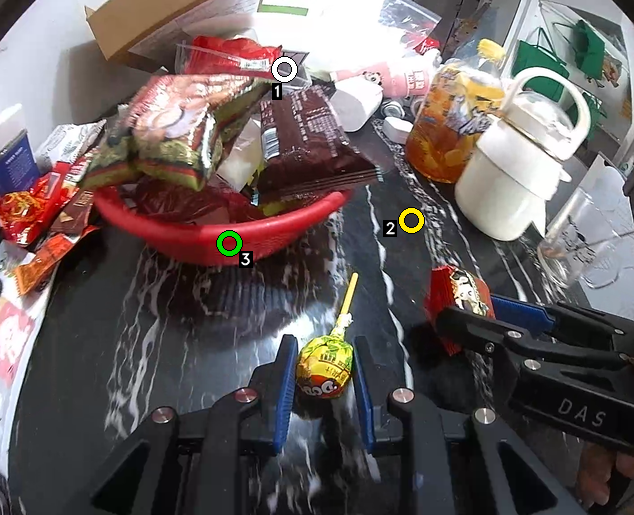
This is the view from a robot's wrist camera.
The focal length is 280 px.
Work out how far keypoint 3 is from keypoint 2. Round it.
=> 18 cm
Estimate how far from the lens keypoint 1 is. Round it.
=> 34 cm
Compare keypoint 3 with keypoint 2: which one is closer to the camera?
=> Keypoint 3
